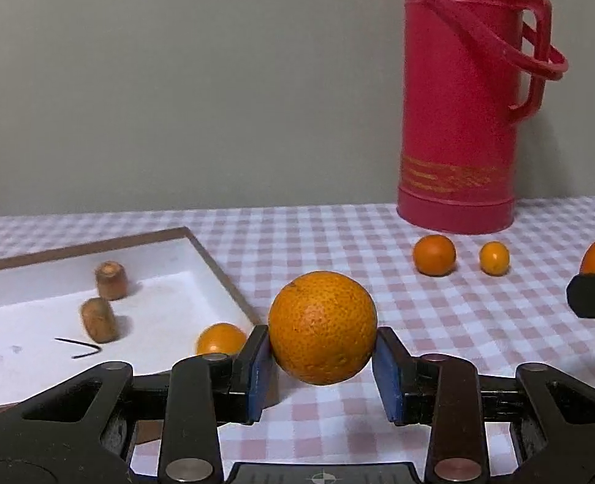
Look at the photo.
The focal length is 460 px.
Calculate the distance from the surface at <337, 361> to the white tray seen at <18, 343>.
Answer: 29.6 centimetres
Check whether the distance from the camera to the red flask seen at <459, 80> is below 20 centimetres. Return a boolean.
Answer: false
The white tray seen at <18, 343> vs the surface at <87, 292>: is the first one nearer the camera? Return a boolean.
Answer: true
Am I right that the surface at <337, 361> is closer to the camera than the surface at <575, 92>, or not? Return a boolean.
Answer: true
Quick one: depth of the surface at <299, 386>?
Answer: 28.3 centimetres
